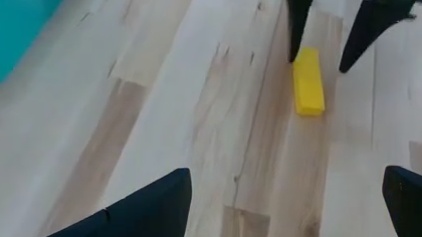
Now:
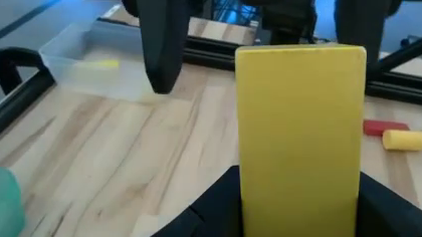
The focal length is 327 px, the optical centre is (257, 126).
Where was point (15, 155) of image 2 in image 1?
out of view
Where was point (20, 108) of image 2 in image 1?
out of view
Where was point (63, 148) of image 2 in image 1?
out of view
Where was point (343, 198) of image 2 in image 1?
moved
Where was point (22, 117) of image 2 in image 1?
out of view
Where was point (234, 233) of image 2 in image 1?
on the gripper
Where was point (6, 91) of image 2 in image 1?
out of view
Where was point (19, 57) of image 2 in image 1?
out of view
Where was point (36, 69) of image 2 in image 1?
out of view
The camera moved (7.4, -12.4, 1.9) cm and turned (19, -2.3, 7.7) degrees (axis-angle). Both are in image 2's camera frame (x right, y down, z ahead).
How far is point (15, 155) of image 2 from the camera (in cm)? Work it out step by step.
In image 1: out of view, so can't triangulate
Depth by eye ≈ 41.6 cm
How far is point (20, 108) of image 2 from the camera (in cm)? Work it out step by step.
In image 1: out of view, so can't triangulate
Depth by eye ≈ 46.9 cm
